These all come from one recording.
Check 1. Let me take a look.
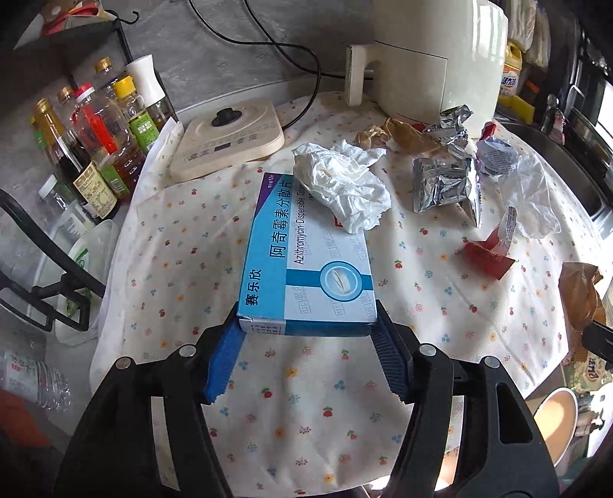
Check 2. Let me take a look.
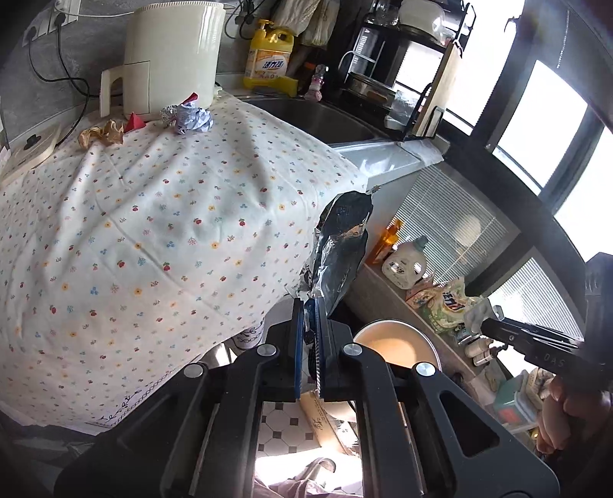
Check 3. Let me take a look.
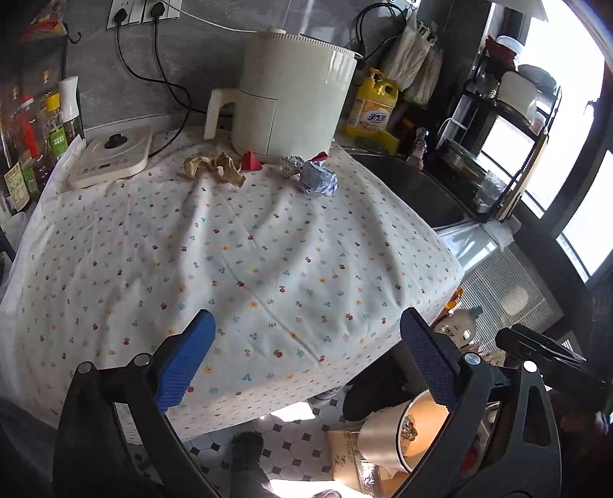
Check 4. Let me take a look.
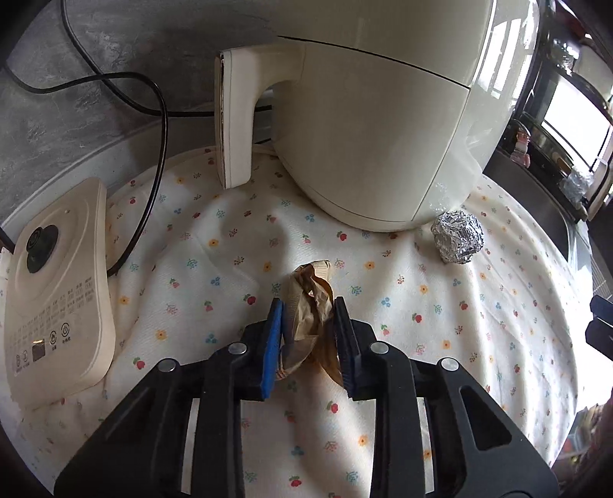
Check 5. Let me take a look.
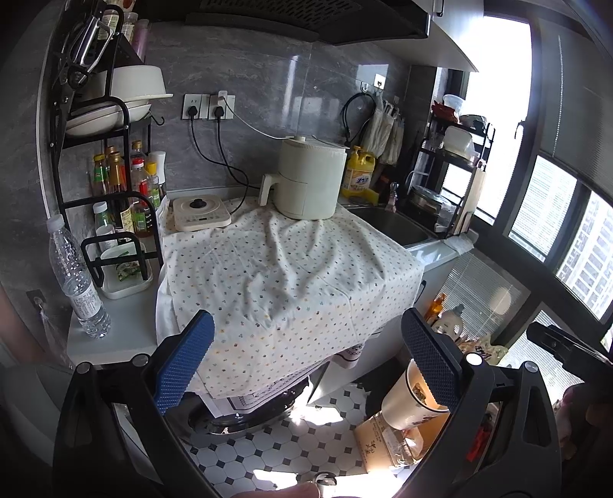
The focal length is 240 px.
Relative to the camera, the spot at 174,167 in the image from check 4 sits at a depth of 204 mm.
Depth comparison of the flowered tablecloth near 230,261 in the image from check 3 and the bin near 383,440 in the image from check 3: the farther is the bin.
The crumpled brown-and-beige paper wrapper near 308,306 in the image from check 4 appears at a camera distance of 118 mm.
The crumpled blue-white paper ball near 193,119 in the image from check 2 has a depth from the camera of 300 mm.
